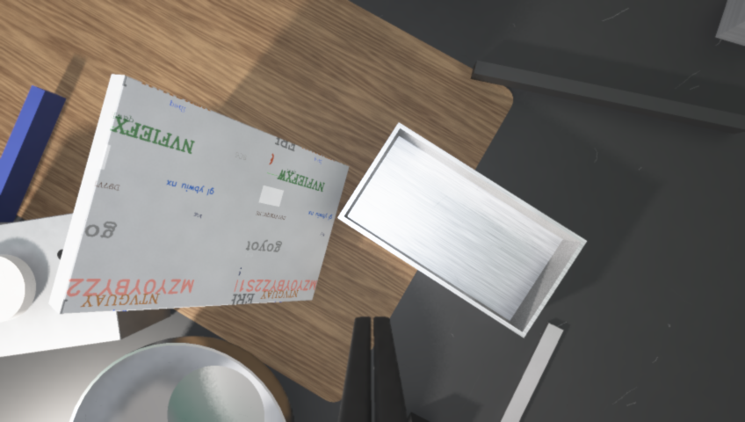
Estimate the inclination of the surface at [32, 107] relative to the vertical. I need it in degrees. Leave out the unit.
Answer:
89
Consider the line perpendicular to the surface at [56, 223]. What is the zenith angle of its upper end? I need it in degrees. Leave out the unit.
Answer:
0
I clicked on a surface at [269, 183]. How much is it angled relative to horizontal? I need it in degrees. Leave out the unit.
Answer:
58
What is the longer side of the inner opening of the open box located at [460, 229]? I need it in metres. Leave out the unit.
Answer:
0.165
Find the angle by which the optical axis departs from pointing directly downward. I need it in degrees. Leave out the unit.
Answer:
2
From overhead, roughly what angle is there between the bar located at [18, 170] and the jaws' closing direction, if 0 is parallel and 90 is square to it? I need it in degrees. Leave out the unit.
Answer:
66
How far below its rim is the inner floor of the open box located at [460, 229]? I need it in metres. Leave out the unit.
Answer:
0.033
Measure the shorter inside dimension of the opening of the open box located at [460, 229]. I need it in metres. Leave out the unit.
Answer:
0.083
